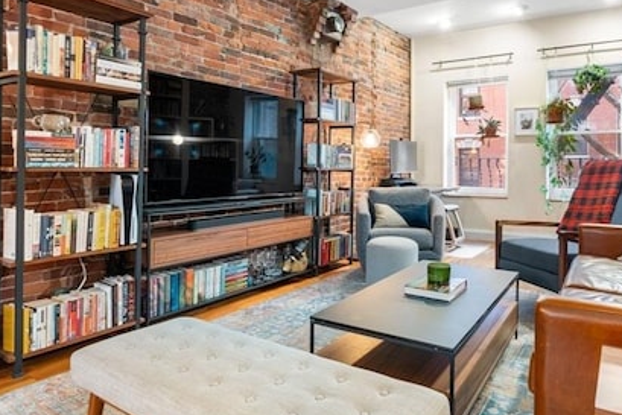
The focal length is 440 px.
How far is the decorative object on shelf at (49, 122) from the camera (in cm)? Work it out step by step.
Opposite edges: (31, 120), (72, 125)
Physical size ≈ 21.6 cm
Size in the image = √((72 − 31)² + (125 − 120)²) = 41 px
Depth = focal length × physical size ÷ size in the image = 440 × 21.6 ÷ 41 = 231.8 cm
